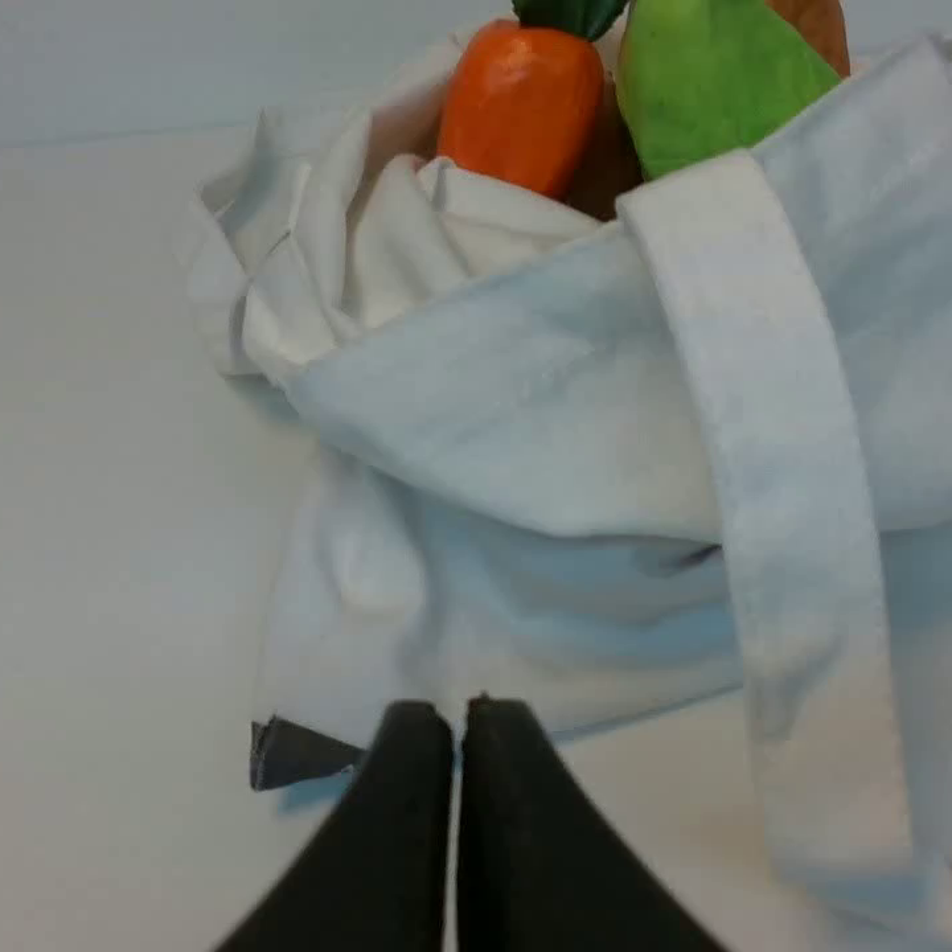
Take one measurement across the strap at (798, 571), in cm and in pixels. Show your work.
True span ≈ 13.5 cm
Edges: (702, 164), (872, 880)
Apparent span = sqrt((872 - 702)^2 + (880 - 164)^2) = 736 px
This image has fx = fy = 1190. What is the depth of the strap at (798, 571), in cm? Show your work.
Depth = focal length * true span / apparent span = 1190 * 13.5 / 736 = 21.8 cm
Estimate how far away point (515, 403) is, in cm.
23.5
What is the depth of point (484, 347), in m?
0.231
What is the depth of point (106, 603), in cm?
32.6
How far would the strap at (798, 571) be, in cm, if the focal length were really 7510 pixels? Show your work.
Depth = focal length * true span / apparent span = 7510 * 13.5 / 736 = 137.8 cm
